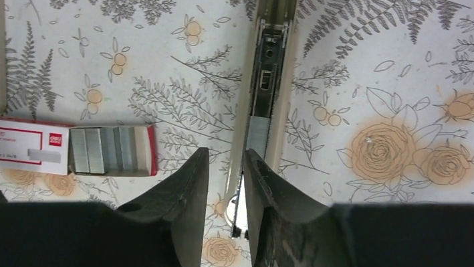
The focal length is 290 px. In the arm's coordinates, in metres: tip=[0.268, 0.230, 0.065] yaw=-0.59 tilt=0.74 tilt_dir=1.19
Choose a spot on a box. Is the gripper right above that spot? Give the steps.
Box: pixel (48, 147)
Going straight down, the gripper lands at: (241, 132)
Gap right in the image ≈ -0.150 m
Gap up in the image ≈ -0.014 m
Image right, in the arm's axes = (cos(yaw), sin(yaw)) = (cos(-0.59), sin(-0.59)) = (0.831, -0.556)
Image up, in the arm's axes = (-sin(yaw), cos(yaw)) = (0.556, 0.831)
Move = gap right · image right + gap up · image up = -0.150 · (0.831, -0.556) + (-0.014) · (0.556, 0.831) = (-0.132, 0.072) m
Target = tip + move = (0.268, 0.230) + (-0.132, 0.072) = (0.136, 0.302) m
Distance to move = √((-0.132)² + 0.072²) = 0.150 m
Lined up (within 0.02 m)? 0.150 ≥ 0.02, so no
